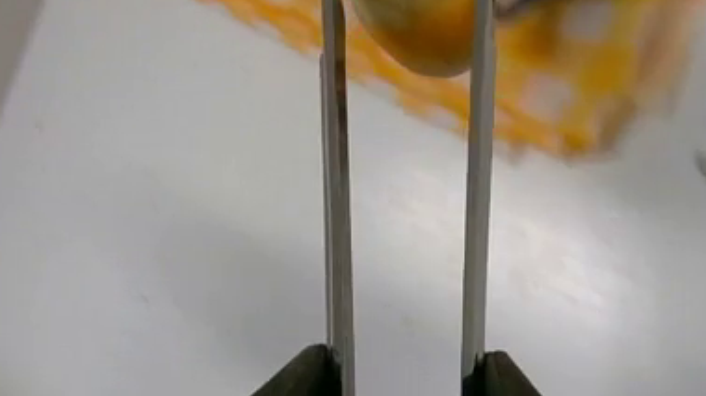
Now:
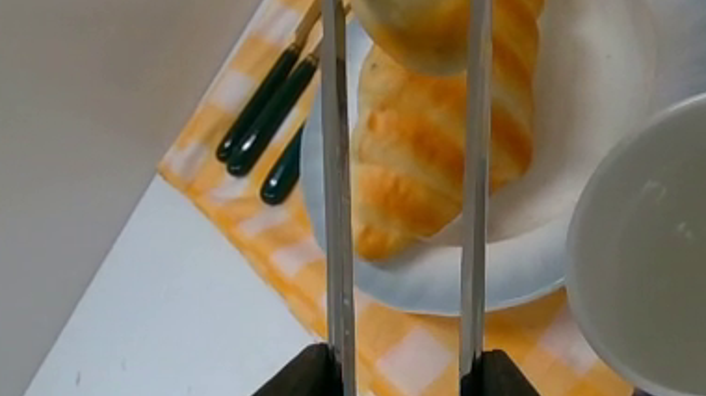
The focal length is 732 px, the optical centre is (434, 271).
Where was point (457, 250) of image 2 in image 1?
out of view
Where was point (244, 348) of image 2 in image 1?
[196, 55]
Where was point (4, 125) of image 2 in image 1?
out of view
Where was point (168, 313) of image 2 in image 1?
[117, 50]
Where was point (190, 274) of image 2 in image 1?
[130, 15]
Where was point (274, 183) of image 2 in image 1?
out of view
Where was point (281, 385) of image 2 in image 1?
on the gripper
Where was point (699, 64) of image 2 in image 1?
out of view
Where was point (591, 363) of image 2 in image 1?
out of view
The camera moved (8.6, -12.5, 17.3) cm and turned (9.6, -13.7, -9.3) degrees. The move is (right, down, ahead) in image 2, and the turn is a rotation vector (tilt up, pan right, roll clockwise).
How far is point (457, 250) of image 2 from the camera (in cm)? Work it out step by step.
Same point in image 1: out of view, so can't triangulate
Depth ~ 30.2 cm
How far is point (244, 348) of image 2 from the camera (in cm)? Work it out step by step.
Same point in image 1: (196, 55)
Lens distortion: small
With the camera's turn undone = (196, 55) rotated by (-9.6, 13.7, 9.3) degrees = (409, 170)
Disparity in y = 170 - 348 = -178 px
Pixels from centre = 170 - 271 = -101 px
Depth = (focal length * move down - pixels from centre * move ahead) / disparity = (732 * (-12.5) - (-101) * 17.3) / (-178) = (-9150 - (-1747.3)) / (-178) = -7402.7 / (-178) = 41.6 cm
